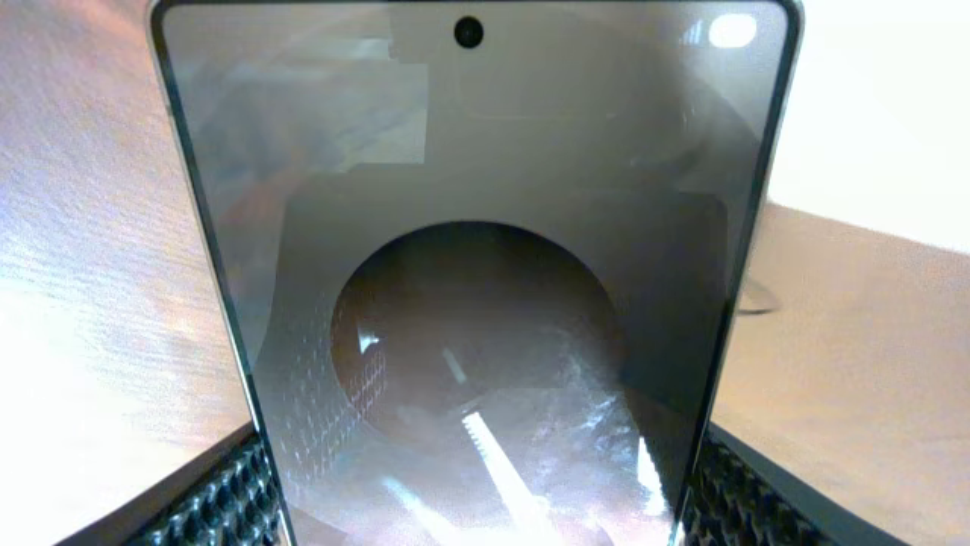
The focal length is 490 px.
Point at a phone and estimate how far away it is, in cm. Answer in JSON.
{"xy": [476, 166], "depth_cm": 6.6}
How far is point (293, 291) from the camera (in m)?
0.07
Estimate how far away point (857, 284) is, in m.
0.85
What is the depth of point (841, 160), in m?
0.70
